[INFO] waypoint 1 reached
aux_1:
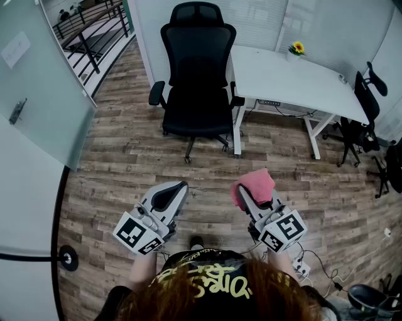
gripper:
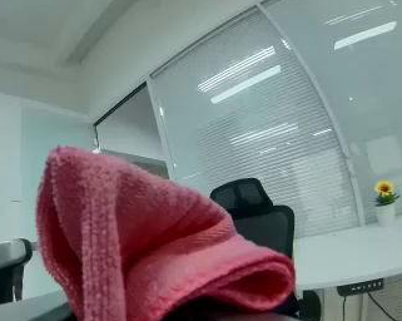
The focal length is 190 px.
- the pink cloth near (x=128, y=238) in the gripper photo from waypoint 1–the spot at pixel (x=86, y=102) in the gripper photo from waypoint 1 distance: 8.6 feet
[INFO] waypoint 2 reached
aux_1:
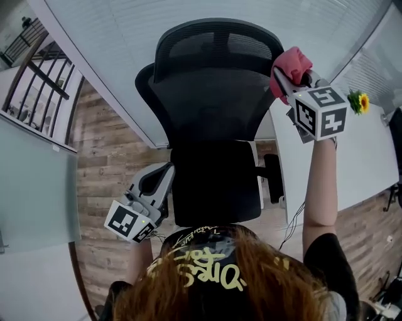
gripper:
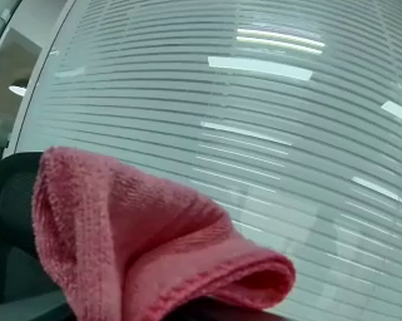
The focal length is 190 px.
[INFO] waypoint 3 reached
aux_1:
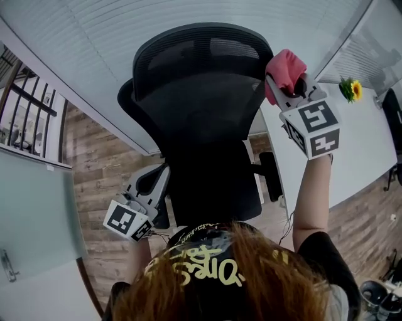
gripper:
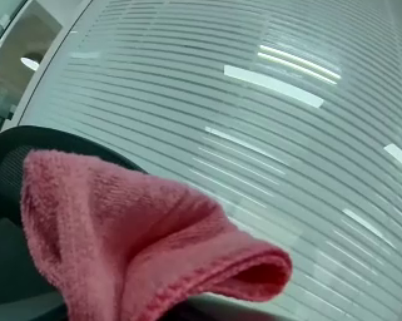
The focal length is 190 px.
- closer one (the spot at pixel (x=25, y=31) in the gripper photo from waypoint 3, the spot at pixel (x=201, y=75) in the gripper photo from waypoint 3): The spot at pixel (x=201, y=75) in the gripper photo from waypoint 3
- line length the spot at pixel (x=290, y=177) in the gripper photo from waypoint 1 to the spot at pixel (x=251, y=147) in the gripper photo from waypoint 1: 1.0 feet
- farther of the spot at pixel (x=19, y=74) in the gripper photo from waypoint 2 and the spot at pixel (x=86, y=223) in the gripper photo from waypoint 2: The spot at pixel (x=19, y=74) in the gripper photo from waypoint 2
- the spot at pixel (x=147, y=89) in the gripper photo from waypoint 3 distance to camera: 1.4 feet
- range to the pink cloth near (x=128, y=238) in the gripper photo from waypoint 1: 0.2 feet
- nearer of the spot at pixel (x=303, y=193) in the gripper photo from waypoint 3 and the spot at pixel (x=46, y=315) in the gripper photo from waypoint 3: The spot at pixel (x=46, y=315) in the gripper photo from waypoint 3
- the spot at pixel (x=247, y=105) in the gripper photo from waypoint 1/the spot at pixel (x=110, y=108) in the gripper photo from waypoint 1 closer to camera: The spot at pixel (x=247, y=105) in the gripper photo from waypoint 1
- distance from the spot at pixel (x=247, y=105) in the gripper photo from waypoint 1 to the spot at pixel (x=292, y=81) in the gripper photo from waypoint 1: 1.1 feet
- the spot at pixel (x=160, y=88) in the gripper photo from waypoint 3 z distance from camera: 1.3 feet
